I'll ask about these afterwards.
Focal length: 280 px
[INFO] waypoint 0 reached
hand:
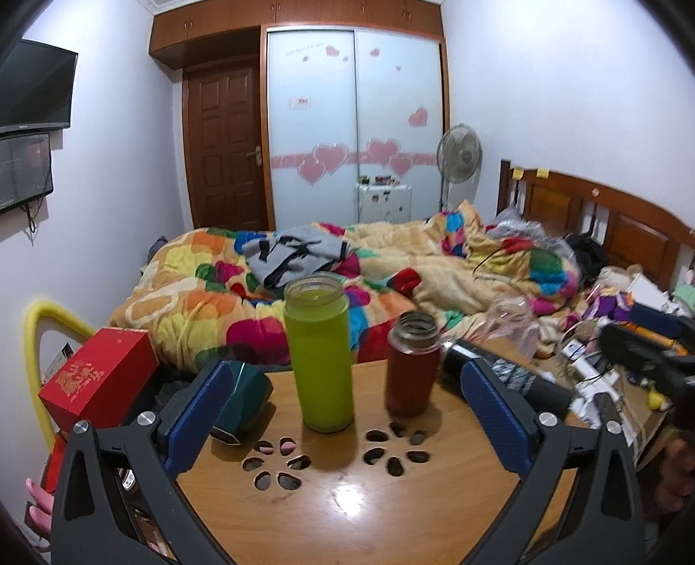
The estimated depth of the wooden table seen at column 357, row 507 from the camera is 20.2 cm.
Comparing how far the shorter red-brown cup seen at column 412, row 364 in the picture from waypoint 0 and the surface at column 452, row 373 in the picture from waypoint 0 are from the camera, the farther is the surface at column 452, row 373 in the picture from waypoint 0.
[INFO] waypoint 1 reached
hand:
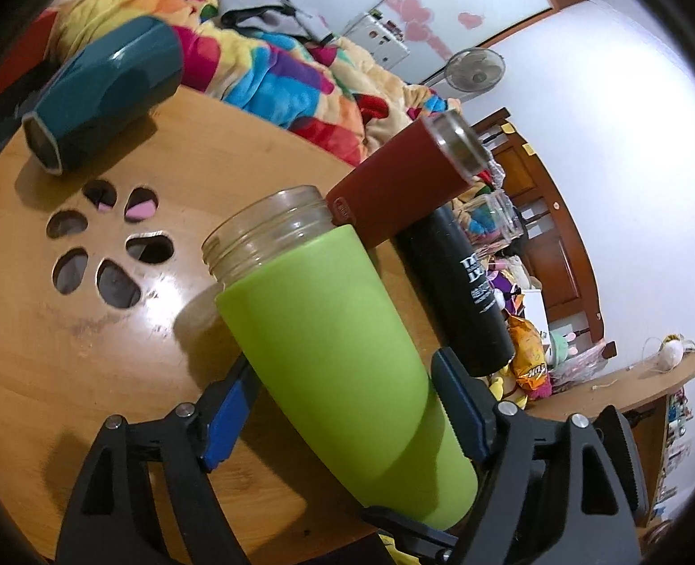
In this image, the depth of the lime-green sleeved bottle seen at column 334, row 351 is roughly 8.8 cm.
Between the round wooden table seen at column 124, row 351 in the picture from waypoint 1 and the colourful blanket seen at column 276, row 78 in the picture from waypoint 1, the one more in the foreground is the round wooden table.
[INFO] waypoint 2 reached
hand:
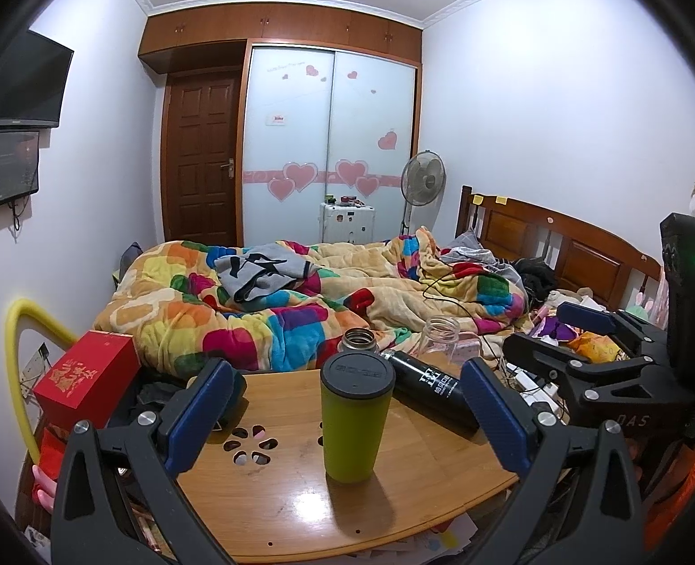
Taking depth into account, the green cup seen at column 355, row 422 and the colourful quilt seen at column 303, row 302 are 62.3 cm apart.
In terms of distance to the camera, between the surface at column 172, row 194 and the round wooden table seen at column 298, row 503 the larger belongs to the surface at column 172, row 194.
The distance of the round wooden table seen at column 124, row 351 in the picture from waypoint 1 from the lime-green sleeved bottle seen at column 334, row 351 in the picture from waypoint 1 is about 9.4 cm.
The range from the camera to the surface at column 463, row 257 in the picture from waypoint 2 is 99.6 cm.
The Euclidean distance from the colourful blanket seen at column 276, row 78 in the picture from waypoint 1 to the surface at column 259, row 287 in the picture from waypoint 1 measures 40.3 cm.
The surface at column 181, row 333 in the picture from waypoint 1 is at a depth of 11.2 cm.
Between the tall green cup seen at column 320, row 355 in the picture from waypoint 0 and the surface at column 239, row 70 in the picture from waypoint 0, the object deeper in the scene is the surface at column 239, row 70 in the picture from waypoint 0.
